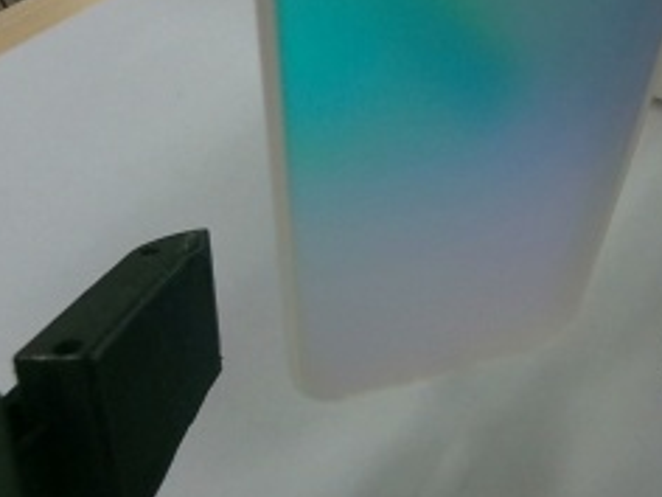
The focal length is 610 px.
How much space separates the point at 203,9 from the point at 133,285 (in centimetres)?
32.8

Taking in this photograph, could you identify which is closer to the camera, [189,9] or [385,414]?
[385,414]

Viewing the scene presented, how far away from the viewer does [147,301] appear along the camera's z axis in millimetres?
79

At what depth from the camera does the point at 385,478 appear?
0.177 m

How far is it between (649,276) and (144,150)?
0.730 ft

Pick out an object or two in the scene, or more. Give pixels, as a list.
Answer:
- phone (464,119)

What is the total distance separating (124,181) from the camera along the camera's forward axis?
0.279 metres

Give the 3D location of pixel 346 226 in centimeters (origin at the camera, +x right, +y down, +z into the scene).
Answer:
(0.3, -0.5, 12.1)

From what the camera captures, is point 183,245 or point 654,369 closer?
point 183,245

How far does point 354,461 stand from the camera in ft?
0.597

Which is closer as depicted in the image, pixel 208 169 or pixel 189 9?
pixel 208 169

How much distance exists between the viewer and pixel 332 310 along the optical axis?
5.32 inches

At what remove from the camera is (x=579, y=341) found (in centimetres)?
19.4

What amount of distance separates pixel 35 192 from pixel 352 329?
0.653 ft

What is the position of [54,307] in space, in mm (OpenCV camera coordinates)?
(-101, 21, 237)

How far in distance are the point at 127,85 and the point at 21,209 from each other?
3.53 inches

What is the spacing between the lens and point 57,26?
37.9 centimetres

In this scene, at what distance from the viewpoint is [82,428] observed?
7.0 cm
